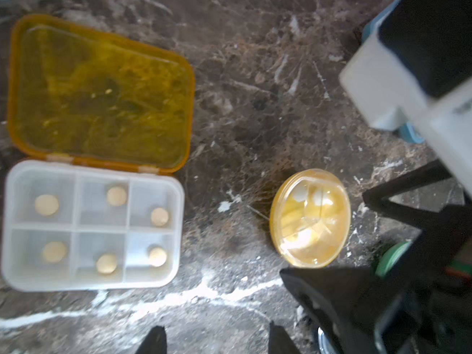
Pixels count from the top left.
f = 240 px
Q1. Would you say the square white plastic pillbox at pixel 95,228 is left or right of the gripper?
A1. left

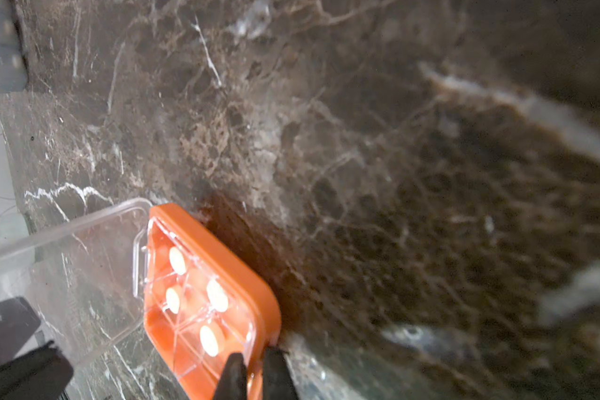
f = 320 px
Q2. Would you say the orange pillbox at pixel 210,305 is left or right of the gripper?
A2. left

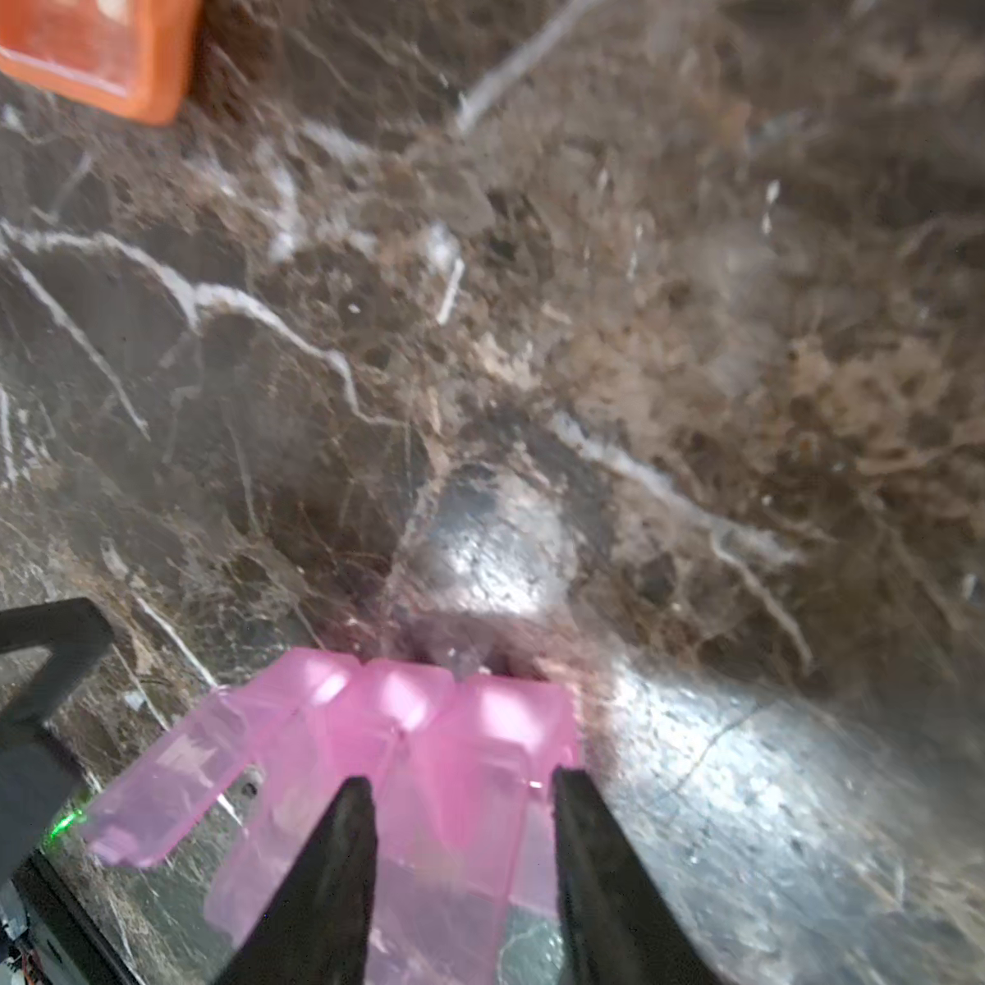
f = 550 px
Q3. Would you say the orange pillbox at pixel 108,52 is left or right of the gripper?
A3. left

